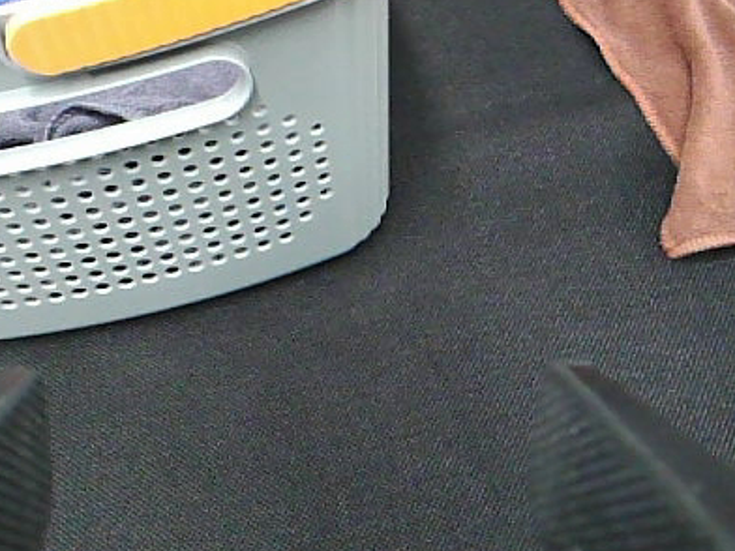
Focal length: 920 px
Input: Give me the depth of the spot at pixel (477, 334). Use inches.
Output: 16.2 inches
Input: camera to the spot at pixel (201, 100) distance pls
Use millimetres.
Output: 334 millimetres
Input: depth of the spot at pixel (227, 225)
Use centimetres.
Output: 38.3 centimetres
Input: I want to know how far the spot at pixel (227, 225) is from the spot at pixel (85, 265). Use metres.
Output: 0.061 metres
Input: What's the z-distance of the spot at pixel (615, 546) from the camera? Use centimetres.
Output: 10.2 centimetres
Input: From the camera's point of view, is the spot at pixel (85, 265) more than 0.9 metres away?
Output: no
